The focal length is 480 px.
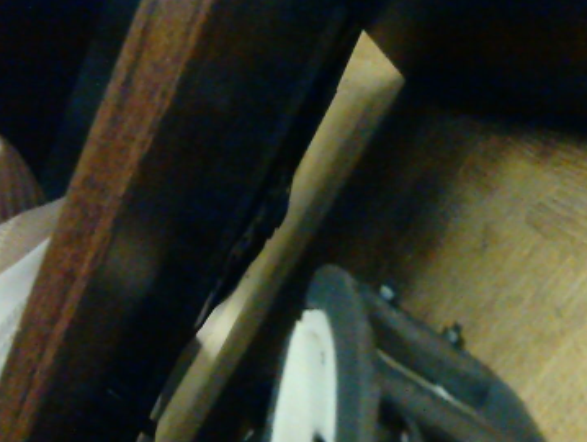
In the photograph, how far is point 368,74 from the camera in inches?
16.36

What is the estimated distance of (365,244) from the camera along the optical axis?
272 mm

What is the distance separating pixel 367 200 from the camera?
298mm

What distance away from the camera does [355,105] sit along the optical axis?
403mm

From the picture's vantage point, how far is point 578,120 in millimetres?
172

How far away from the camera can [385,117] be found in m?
0.339
